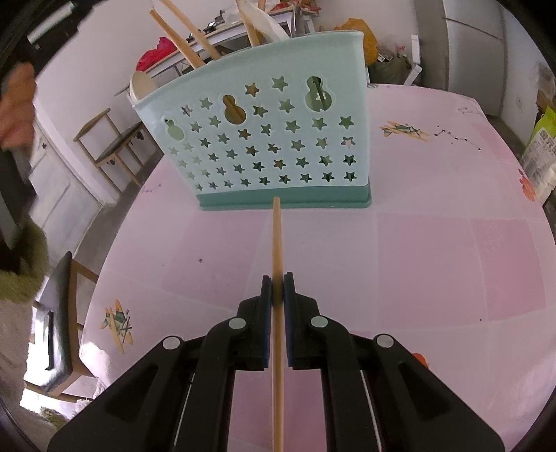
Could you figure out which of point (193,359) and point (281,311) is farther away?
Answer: Point (281,311) is the farther one.
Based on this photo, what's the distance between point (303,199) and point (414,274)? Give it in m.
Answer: Around 0.113 meters, point to point.
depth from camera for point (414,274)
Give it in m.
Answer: 0.131 meters from the camera.
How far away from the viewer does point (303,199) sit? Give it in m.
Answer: Close to 0.188 meters.
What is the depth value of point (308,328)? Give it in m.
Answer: About 0.075 meters from the camera.
